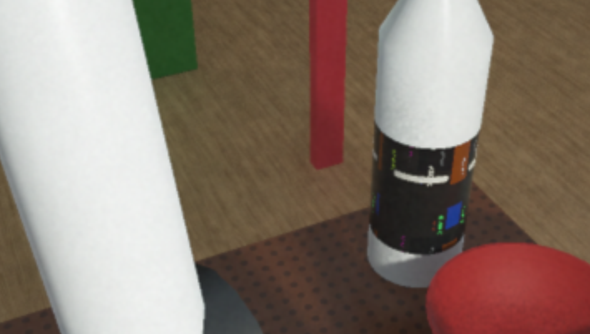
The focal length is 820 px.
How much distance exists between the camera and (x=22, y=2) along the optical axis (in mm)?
300

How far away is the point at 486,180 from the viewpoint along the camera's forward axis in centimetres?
207.0

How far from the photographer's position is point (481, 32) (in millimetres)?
606

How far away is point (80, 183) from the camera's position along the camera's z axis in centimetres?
33.7

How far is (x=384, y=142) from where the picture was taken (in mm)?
665

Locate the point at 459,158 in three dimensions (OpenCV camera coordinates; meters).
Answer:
(0.133, -0.007, 0.657)

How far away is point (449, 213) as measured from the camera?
0.690 m

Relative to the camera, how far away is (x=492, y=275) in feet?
2.302

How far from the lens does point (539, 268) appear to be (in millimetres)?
697

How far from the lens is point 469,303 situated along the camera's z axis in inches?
27.30
